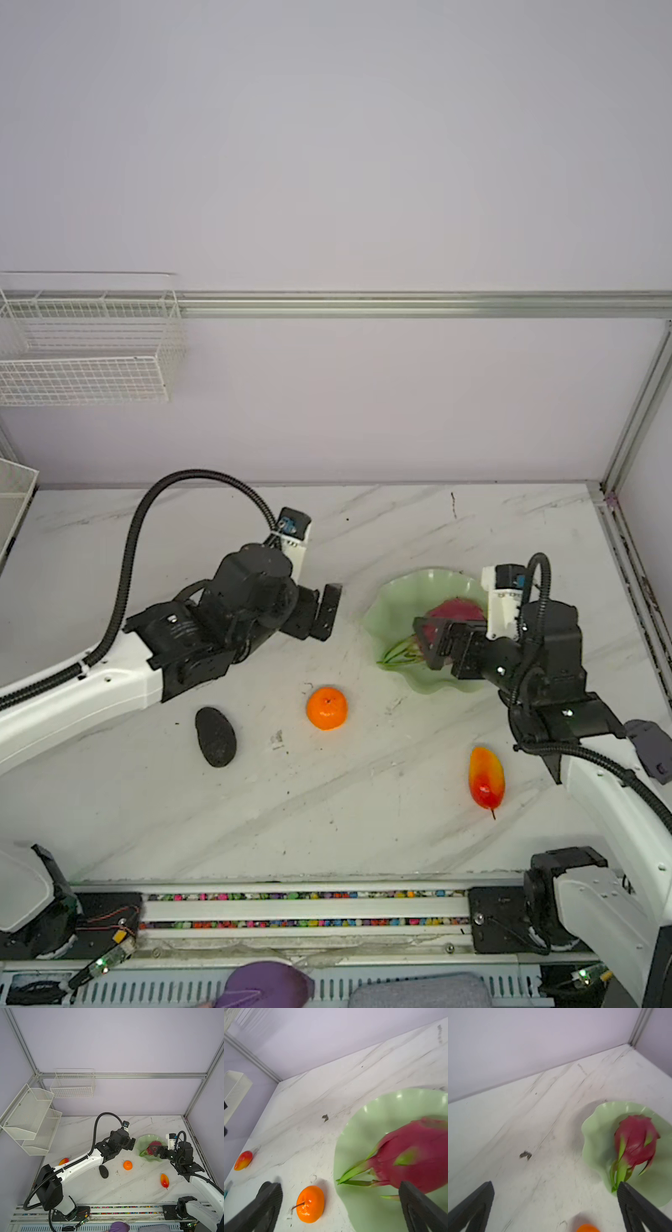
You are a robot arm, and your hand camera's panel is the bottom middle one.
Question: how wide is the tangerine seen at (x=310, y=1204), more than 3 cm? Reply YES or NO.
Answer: YES

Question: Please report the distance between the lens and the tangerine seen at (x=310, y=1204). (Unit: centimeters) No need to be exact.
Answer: approx. 25 cm

